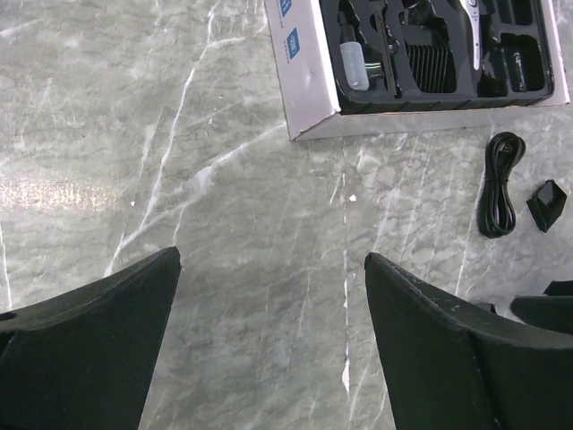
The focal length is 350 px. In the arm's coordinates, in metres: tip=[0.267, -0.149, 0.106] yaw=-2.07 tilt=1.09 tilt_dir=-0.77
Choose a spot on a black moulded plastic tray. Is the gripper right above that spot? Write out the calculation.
Black moulded plastic tray: at (428, 36)
Spot straight below the gripper: (212, 260)
Error right in the image: about 0.147 m
Error up in the image: about 0.175 m
Image right, in the arm's axes = (cos(yaw), sin(yaw)) = (cos(-2.07), sin(-2.07)) = (-0.479, -0.878)
Image up, in the arm's axes = (-sin(yaw), cos(yaw)) = (0.878, -0.479)
Move = error right * image right + error up * image up = 0.147 * (-0.479, -0.878) + 0.175 * (0.878, -0.479) = (0.083, -0.213) m
Target = tip + move = (0.267, -0.149) + (0.083, -0.213) = (0.350, -0.362) m
Length of the move = sqrt(0.083^2 + (-0.213)^2) = 0.229 m
Lined up (within 0.02 m)? 0.229 >= 0.02, so no
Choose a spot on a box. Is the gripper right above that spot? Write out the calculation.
Box: at (295, 20)
Spot straight below the gripper: (212, 260)
Error right in the image: about 0.036 m
Error up in the image: about 0.157 m
Image right, in the arm's axes = (cos(yaw), sin(yaw)) = (cos(-2.07), sin(-2.07)) = (-0.479, -0.878)
Image up, in the arm's axes = (-sin(yaw), cos(yaw)) = (0.878, -0.479)
Move = error right * image right + error up * image up = 0.036 * (-0.479, -0.878) + 0.157 * (0.878, -0.479) = (0.121, -0.107) m
Target = tip + move = (0.267, -0.149) + (0.121, -0.107) = (0.388, -0.256) m
Length of the move = sqrt(0.121^2 + (-0.107)^2) = 0.162 m
Lined up (within 0.02 m)? 0.162 >= 0.02, so no
